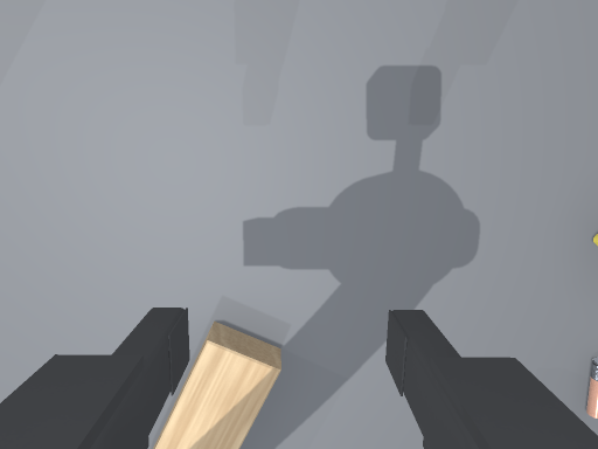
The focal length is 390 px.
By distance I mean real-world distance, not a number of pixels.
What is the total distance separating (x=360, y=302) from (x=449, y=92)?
145mm

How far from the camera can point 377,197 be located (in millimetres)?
251

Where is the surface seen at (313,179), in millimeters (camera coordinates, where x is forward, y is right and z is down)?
(247, 9, -28)

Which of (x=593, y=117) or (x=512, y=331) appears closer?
(x=593, y=117)

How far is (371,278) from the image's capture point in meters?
0.263

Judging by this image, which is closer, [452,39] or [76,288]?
[452,39]

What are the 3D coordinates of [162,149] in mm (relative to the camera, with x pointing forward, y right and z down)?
(238, -83, -46)

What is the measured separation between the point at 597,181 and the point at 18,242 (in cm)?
37.4

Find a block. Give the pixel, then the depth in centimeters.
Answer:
[222, 392], 24.6 centimeters

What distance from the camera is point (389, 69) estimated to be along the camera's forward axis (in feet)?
0.768

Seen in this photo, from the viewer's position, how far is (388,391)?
0.283m

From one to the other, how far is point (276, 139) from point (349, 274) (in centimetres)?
10.0

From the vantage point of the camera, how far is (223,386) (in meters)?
0.245

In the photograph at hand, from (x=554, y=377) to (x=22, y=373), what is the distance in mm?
376

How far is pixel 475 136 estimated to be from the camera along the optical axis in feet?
0.805

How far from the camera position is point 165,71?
0.750ft

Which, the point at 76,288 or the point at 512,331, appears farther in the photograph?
the point at 512,331

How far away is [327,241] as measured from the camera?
0.840 ft
